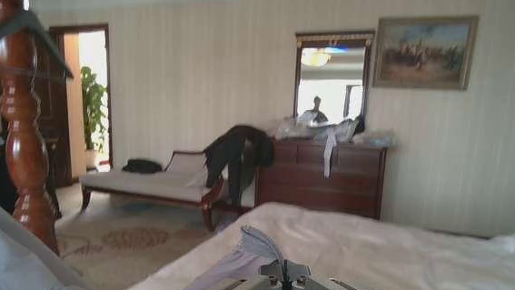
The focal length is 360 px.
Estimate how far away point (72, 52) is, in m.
4.854
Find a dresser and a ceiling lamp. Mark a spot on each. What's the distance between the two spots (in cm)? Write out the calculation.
Dresser: at (295, 181), depth ≈ 329.0 cm
Ceiling lamp: at (313, 56), depth ≈ 346.2 cm
Offset across the image ≈ 123.5 cm
Depth offset = 346.2 - 329.0 = 17.2 cm
Distance = √(offset across the image² + depth offset²) = √(123.5² + 17.2²) = 124.7 cm
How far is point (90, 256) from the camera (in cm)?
266.3
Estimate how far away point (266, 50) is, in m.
3.669
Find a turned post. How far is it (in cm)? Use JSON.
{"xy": [14, 52], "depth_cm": 74.0}
